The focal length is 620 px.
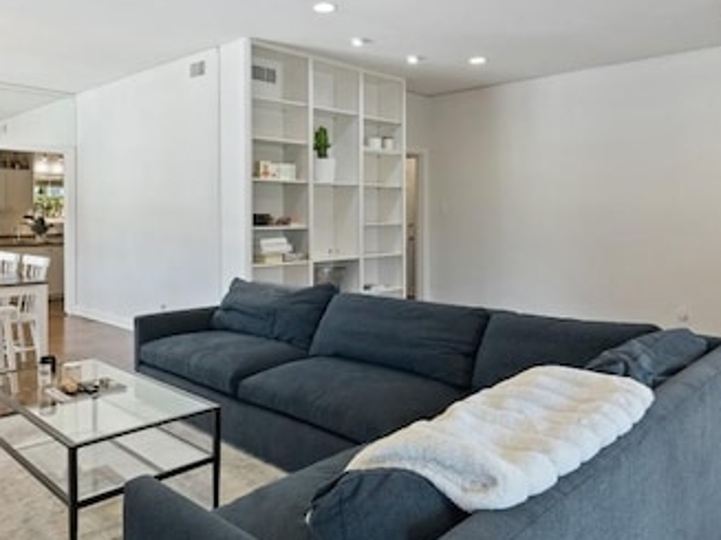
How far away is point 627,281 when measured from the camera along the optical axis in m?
6.50

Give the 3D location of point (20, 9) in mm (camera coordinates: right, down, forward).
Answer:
(-2486, -1907, 4275)

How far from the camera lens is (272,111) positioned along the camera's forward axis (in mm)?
5793

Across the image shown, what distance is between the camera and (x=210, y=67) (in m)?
5.52

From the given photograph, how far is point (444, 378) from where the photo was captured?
2918 millimetres

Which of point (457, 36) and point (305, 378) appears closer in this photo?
point (305, 378)

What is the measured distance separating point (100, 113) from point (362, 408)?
5914mm

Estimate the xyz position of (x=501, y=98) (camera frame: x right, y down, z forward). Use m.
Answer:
(1.66, -2.06, 7.28)

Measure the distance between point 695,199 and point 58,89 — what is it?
7081 mm

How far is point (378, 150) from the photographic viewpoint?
664 cm

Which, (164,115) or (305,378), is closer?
(305,378)

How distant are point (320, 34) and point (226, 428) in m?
3.41

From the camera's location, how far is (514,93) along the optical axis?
7156mm

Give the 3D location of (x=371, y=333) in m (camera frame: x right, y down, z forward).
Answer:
(0.05, 0.32, 3.22)

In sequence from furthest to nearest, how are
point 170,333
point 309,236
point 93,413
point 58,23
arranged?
point 309,236 → point 58,23 → point 170,333 → point 93,413

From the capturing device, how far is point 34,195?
8.04 meters

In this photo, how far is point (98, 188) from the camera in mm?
7162

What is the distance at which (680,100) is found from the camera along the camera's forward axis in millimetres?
5961

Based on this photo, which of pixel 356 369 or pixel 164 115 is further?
pixel 164 115

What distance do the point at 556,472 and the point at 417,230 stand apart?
23.1 feet

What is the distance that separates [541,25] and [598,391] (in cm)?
416

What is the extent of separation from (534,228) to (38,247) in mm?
6190

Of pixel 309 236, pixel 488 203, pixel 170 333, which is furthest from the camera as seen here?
pixel 488 203
